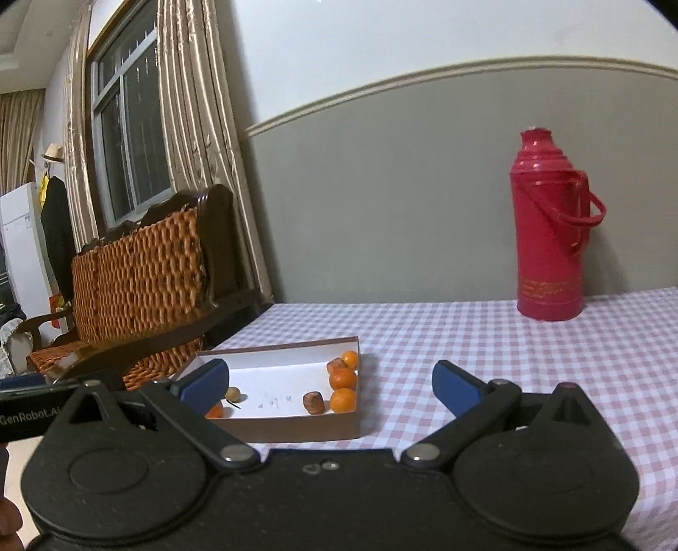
Pick the nearer of the spot at 196,194 and the thermos at 549,237. Answer: The thermos at 549,237 is nearer the lens.
What is the true 3D distance from the brown fruit at 314,402 to the thermos at 549,237? Answer: 19 in or so.
Find the distance between the brown fruit at 314,402 and the camera. Answer: Close to 16 in.
